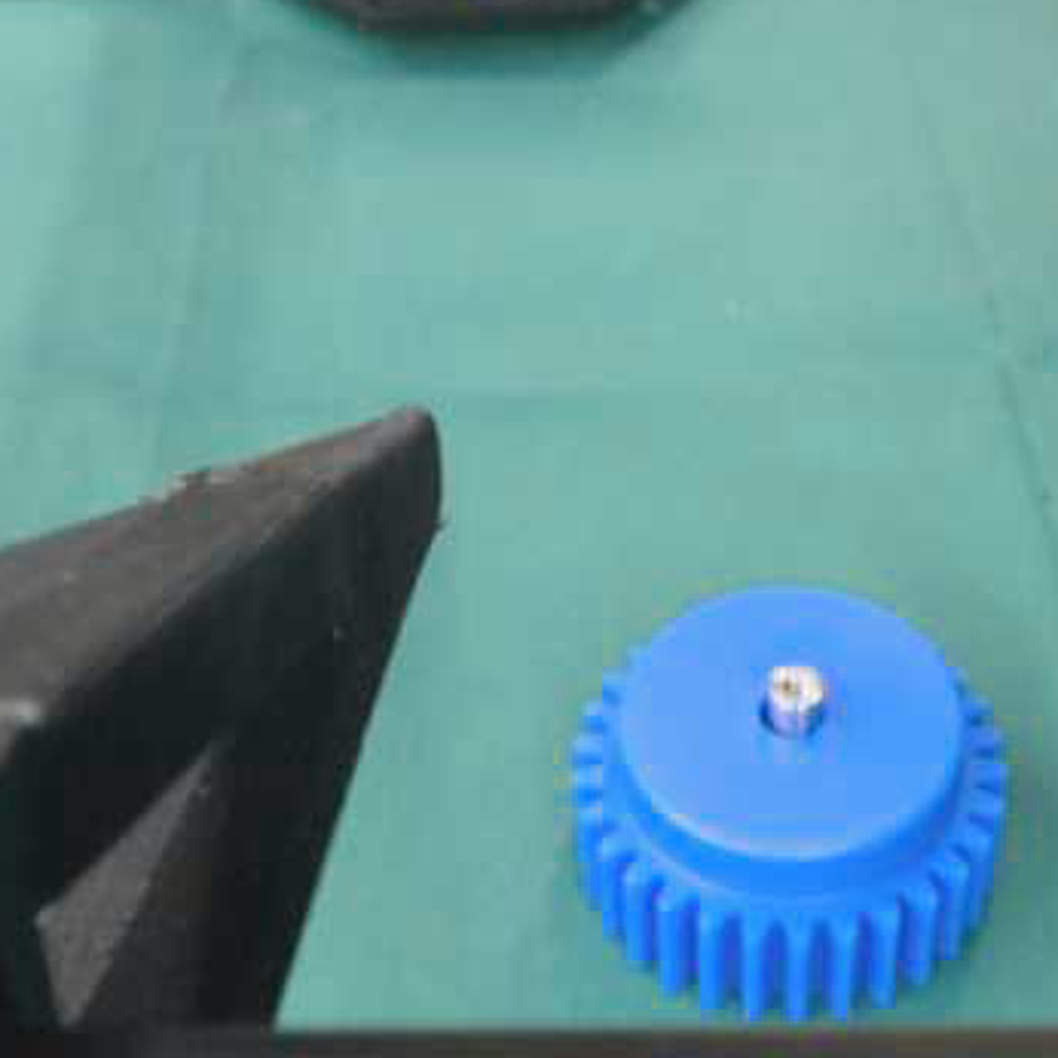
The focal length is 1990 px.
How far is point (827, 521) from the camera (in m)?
0.497
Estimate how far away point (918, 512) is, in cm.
50.1
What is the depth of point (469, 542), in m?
0.490
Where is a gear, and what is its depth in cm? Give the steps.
Location: (787, 765)
Edge pixels: (576, 802), (1004, 802)
Size in the image = 1004 − 576 = 428 px
Physical size ≈ 8.8 cm
Depth = focal length × physical size ÷ size in the image = 1990 × 8.8 ÷ 428 = 40.9 cm
